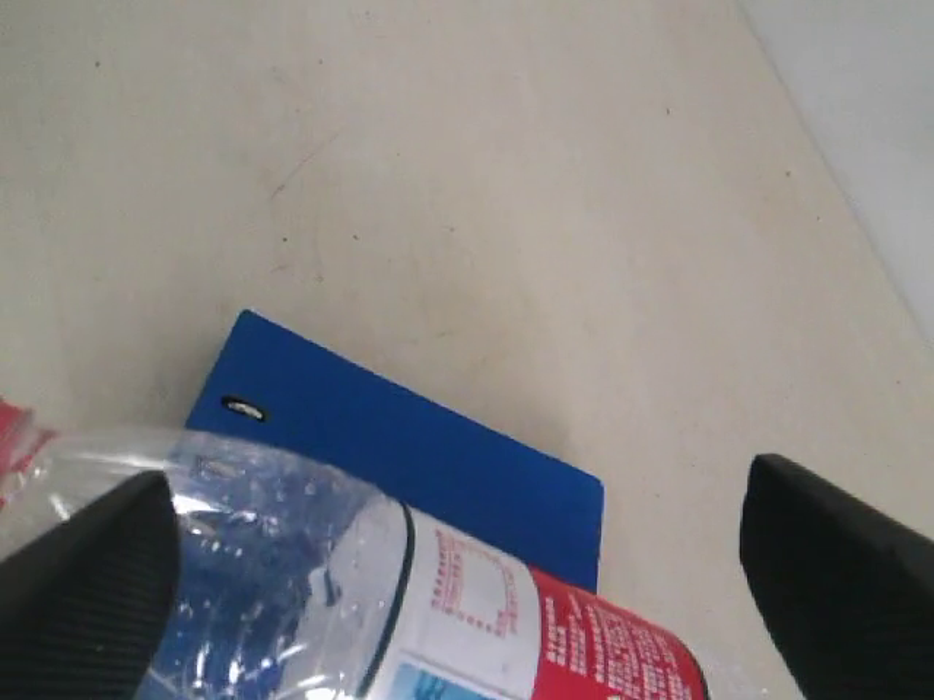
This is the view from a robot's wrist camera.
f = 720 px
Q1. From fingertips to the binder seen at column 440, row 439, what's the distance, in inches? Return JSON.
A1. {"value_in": 5.1}

